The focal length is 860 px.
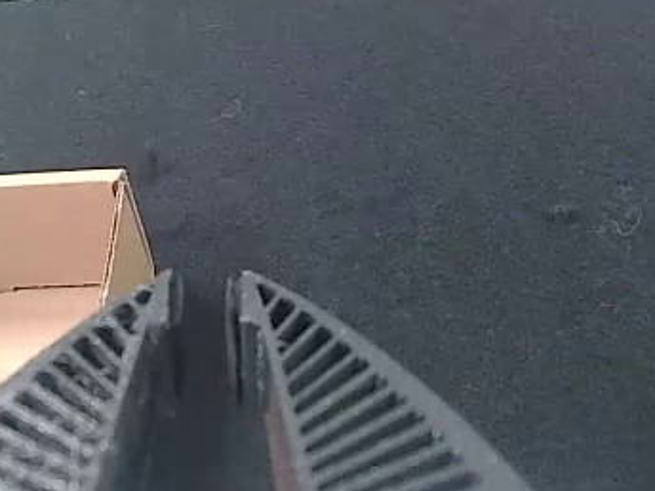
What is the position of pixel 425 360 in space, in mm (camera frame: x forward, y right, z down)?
(271, 29, 34)

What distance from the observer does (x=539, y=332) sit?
274mm

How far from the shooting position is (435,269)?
0.291 m

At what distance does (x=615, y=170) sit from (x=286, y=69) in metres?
0.137

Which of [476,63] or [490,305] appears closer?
[490,305]

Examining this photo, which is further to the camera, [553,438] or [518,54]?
[518,54]

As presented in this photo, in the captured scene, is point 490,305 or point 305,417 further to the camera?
point 490,305

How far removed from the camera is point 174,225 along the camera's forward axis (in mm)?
313

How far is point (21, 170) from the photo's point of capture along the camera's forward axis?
13.39 inches

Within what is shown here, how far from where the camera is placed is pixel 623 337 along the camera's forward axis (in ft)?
0.892

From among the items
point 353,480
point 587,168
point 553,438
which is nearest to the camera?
point 353,480

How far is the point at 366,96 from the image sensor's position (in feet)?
1.138

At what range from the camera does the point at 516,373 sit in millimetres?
266

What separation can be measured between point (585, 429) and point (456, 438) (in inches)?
6.62

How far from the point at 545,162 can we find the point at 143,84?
17.0 cm

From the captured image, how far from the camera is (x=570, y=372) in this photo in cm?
26.5

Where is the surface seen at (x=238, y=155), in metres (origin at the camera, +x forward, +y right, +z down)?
(0.333, -0.034, -0.035)

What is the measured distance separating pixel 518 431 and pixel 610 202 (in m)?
0.093

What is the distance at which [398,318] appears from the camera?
11.04 inches

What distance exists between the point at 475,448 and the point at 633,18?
309mm

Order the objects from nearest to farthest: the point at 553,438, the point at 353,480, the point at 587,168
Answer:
the point at 353,480 < the point at 553,438 < the point at 587,168

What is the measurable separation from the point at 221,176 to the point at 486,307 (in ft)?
0.362

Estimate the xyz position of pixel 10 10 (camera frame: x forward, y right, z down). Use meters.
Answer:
(0.416, -0.159, -0.118)
